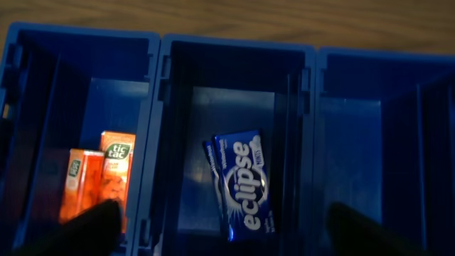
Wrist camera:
Euclidean distance to the blue tray located at (350, 109) from fingertips (cm): 18.0
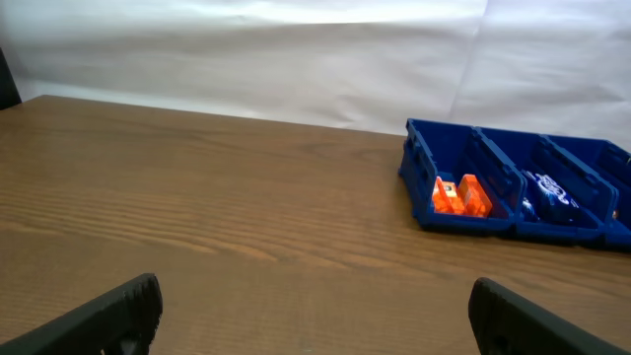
Euclidean distance to the orange box located at (476, 201) from fingertips (cm): 33.9
